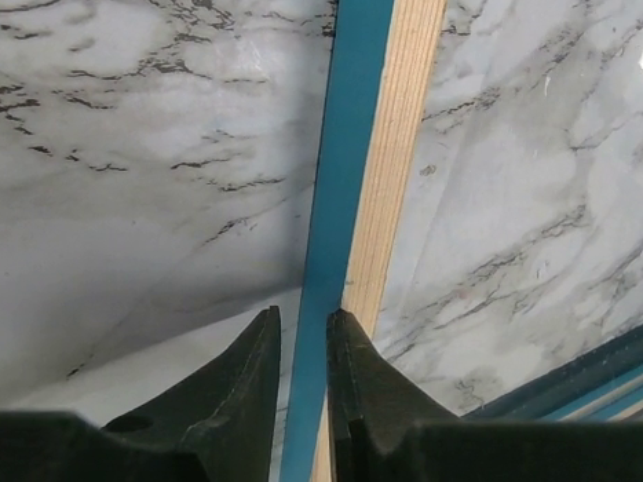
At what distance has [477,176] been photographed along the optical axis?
0.594 ft

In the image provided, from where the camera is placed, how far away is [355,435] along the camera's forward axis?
6.5 centimetres

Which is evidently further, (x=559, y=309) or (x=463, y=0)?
(x=559, y=309)

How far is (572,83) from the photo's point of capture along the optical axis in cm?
18.3

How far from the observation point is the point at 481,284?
0.717ft

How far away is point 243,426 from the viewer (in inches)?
3.02

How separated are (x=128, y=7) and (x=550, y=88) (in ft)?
0.445

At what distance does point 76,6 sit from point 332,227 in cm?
7.7

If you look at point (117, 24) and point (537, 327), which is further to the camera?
point (537, 327)

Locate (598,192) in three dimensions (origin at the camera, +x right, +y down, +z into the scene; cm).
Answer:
(12.0, -2.1, 23.1)

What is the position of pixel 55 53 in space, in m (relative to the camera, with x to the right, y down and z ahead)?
(-0.048, -0.034, 0.099)

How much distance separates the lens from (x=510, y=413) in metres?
0.309

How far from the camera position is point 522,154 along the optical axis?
18.9 cm

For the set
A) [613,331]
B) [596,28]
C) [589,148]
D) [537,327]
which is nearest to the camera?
[596,28]

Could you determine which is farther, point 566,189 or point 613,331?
point 613,331

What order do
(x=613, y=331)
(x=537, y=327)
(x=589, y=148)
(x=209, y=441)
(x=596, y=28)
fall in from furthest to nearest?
1. (x=613, y=331)
2. (x=537, y=327)
3. (x=589, y=148)
4. (x=596, y=28)
5. (x=209, y=441)

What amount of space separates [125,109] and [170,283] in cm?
4.6

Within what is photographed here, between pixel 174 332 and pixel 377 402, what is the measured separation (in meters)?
0.081

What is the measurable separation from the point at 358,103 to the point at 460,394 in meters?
0.182

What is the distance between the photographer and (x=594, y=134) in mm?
205

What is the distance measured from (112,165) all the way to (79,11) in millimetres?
31

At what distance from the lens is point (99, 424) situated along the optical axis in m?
0.150

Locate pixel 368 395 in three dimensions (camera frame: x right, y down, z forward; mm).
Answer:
(8, 25, 86)
